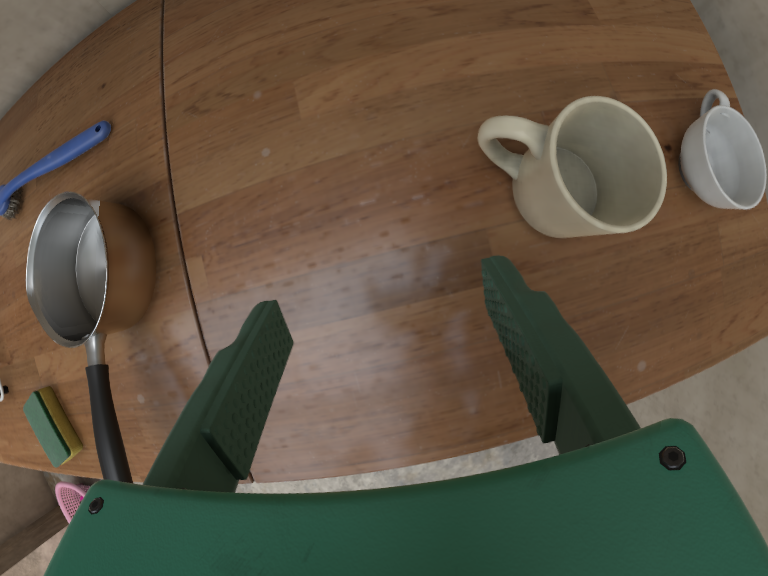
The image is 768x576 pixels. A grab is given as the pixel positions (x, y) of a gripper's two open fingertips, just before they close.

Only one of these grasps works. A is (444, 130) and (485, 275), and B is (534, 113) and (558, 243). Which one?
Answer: B

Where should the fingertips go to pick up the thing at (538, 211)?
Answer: [[554, 107], [585, 246]]

